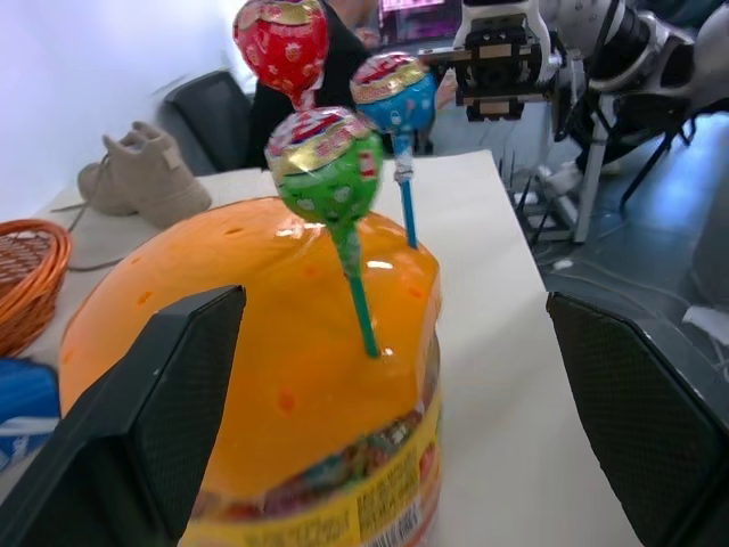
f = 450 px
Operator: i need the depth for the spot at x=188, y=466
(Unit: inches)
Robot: 2.7
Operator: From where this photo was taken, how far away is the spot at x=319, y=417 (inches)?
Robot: 5.1
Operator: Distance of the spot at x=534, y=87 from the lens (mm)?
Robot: 291
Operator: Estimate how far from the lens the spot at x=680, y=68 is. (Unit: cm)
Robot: 35.3
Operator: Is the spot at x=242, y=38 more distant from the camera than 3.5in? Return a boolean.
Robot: true
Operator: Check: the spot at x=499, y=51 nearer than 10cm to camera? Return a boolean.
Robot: false
